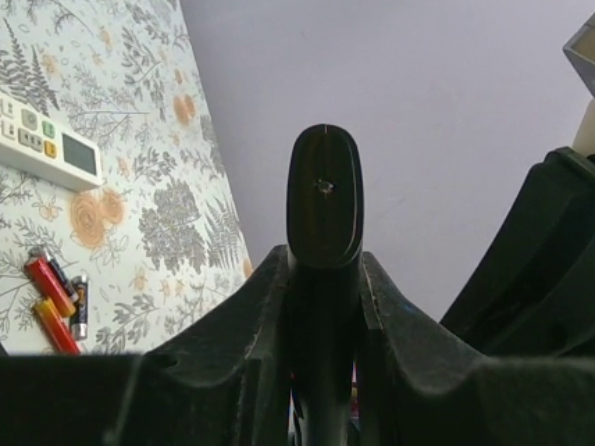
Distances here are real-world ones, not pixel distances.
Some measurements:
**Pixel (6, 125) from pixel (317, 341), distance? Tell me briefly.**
approx 28.3 cm

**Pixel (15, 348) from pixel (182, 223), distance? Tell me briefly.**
approx 28.1 cm

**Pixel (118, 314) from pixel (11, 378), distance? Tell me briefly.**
approx 41.3 cm

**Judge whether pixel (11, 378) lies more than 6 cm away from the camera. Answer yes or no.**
no

